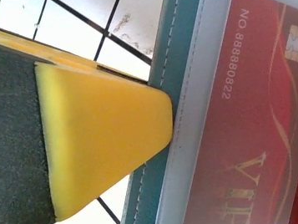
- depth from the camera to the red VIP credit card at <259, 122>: 104 millimetres
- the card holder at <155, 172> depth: 95 millimetres
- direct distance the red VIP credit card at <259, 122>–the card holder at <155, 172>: 38 millimetres
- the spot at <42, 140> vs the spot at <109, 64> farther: the spot at <109, 64>
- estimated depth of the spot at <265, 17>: 98 millimetres
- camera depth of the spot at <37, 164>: 70 millimetres
